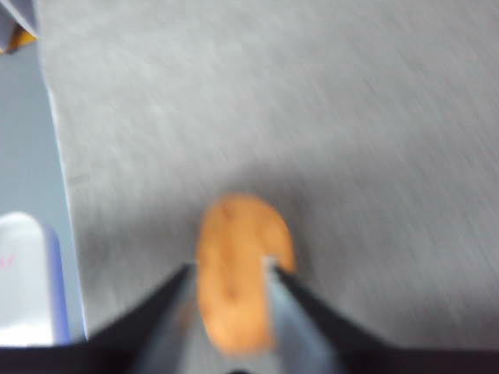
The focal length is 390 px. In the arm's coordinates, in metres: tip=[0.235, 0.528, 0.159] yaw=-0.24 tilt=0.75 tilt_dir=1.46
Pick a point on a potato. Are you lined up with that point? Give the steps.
Potato: pixel (242, 271)
Where the gripper would land if lowered straight down: (252, 301)
Error right in the picture: about -0.006 m
Error up in the picture: about 0.016 m
Picture right, in the arm's axes = (cos(yaw), sin(yaw)) = (cos(-0.24), sin(-0.24)) = (0.971, -0.238)
Picture up, in the arm's axes = (-sin(yaw), cos(yaw)) = (0.238, 0.971)
Move = error right * picture right + error up * picture up = -0.006 * (0.971, -0.238) + 0.016 * (0.238, 0.971) = (-0.002, 0.017) m
Goal = tip + move = (0.235, 0.528) + (-0.002, 0.017) = (0.233, 0.545) m
Distance to move = sqrt((-0.002)^2 + 0.017^2) = 0.017 m
Lined up (within 0.02 m)? 0.017 < 0.02, so yes
